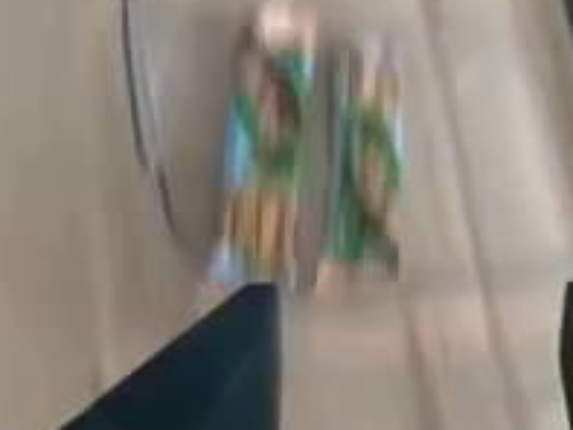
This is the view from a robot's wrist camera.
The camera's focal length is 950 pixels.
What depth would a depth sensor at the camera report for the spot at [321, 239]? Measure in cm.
41.8
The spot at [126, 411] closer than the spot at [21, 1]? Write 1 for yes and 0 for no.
1
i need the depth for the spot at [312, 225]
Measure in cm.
41.8
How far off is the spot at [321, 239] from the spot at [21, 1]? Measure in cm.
17.0
